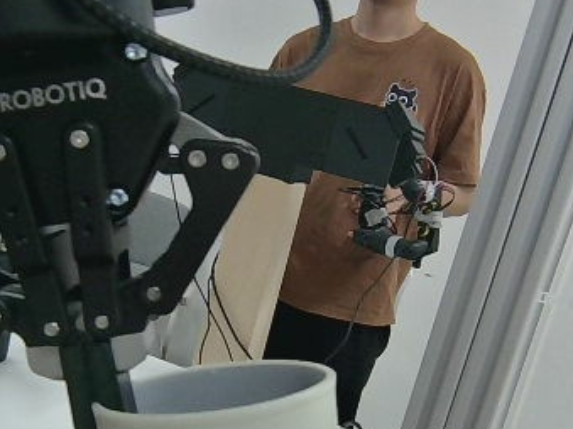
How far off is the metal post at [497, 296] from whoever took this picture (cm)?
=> 56.6 centimetres
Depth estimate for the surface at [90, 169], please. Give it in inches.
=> 8.6 inches
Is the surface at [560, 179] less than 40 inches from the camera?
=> Yes
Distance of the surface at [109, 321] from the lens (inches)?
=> 8.9 inches
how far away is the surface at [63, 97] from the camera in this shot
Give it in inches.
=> 8.6 inches
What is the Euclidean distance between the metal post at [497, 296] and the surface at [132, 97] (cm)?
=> 40.7 centimetres
